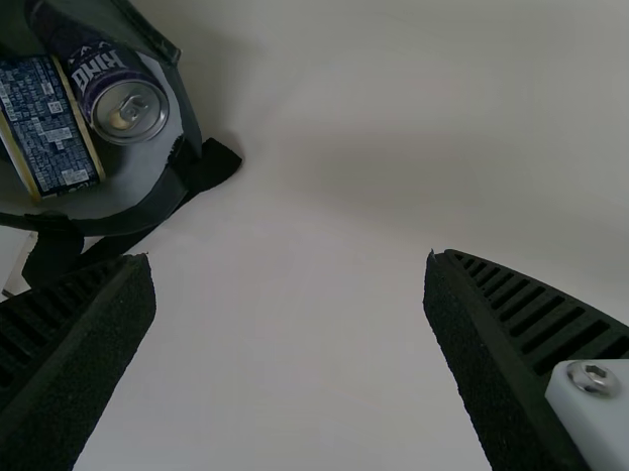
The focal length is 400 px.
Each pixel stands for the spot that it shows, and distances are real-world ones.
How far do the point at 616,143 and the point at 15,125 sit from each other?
362 millimetres

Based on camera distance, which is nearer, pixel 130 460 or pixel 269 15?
pixel 130 460

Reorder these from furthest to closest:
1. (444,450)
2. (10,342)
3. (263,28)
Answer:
1. (263,28)
2. (444,450)
3. (10,342)

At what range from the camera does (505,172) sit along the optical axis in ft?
0.733

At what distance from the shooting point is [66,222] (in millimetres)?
264

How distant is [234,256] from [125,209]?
4.01 inches

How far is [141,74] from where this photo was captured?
277mm

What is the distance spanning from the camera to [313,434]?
0.227 meters

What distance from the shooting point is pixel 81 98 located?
273 millimetres

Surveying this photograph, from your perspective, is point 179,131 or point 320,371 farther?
point 179,131

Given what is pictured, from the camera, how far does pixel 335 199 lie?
9.99 inches

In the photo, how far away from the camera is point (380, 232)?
0.240m

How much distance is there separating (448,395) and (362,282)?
7.6 cm

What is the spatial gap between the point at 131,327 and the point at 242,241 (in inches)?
6.65

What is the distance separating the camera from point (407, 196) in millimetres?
239

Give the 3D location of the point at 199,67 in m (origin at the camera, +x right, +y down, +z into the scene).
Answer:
(-0.092, -0.135, 0.316)

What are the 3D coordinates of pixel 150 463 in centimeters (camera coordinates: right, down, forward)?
(-10.7, 14.9, 25.6)

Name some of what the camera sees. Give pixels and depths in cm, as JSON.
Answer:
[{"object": "tin", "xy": [37, 92], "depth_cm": 26.4}, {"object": "purple can", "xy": [130, 114], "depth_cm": 28.6}]
